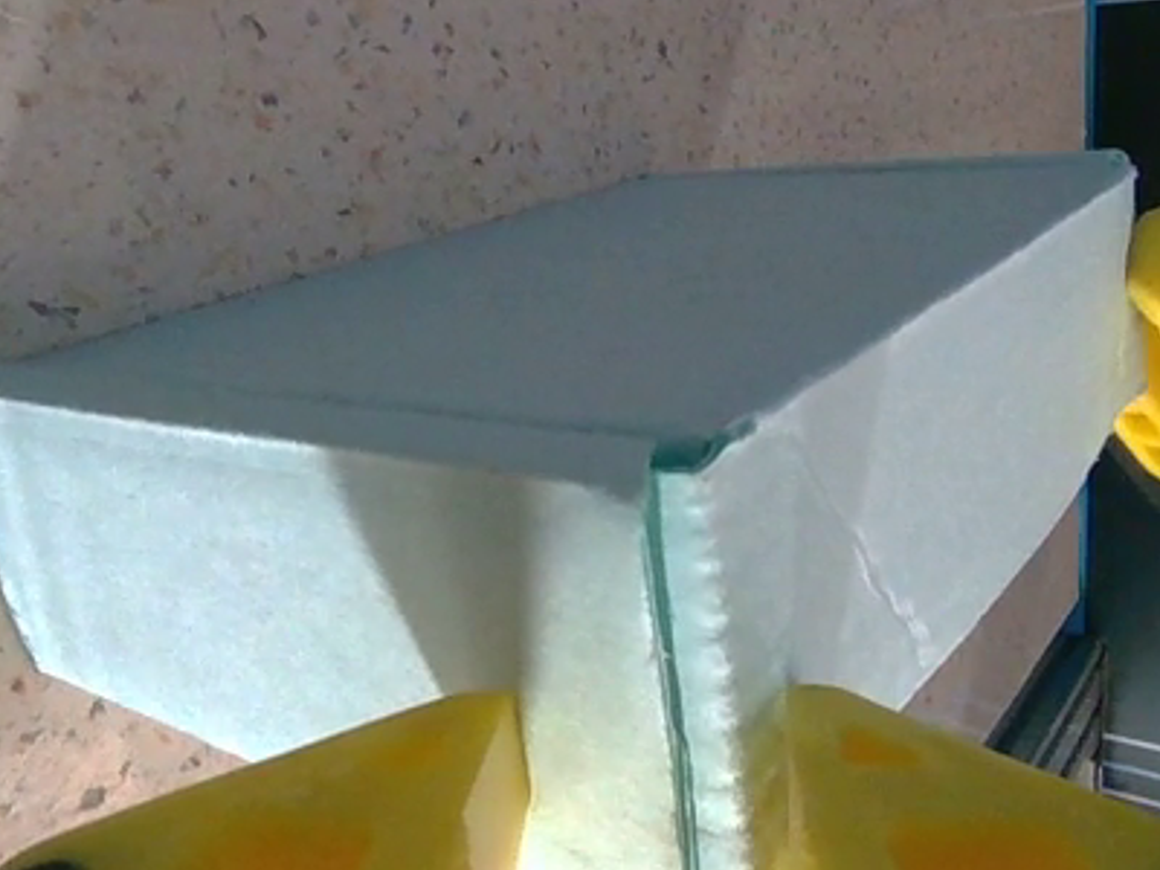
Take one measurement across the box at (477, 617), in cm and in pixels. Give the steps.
Real span: about 14.0 cm
Endpoints: (140, 713), (1103, 442)
Apparent span = sqrt((1103 - 140)^2 + (713 - 442)^2) = 1000 px
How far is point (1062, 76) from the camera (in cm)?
52.7
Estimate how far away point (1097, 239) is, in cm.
16.5
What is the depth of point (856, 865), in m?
0.064
